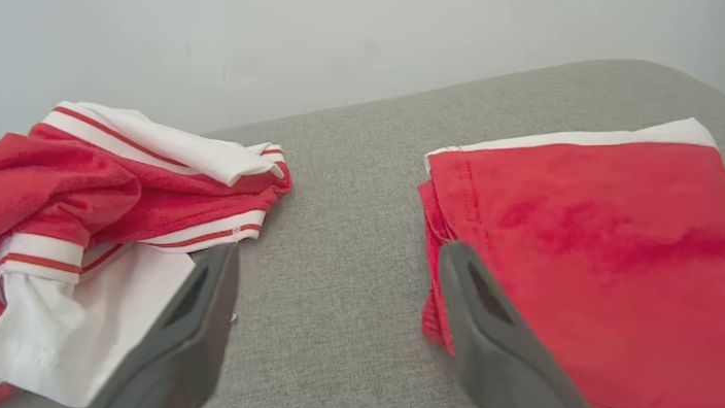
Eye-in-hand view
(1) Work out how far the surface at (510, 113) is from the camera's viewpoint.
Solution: The surface at (510, 113) sits about 39.6 cm away.
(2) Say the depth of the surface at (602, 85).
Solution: It's about 42.8 cm away.
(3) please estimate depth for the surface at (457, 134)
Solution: The surface at (457, 134) sits about 37.4 cm away.
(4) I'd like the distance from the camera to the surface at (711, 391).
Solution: 16.3 cm, roughly.
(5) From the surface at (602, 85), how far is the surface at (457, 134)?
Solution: It's about 15.1 cm.
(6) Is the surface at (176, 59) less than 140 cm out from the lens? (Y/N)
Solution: Y.
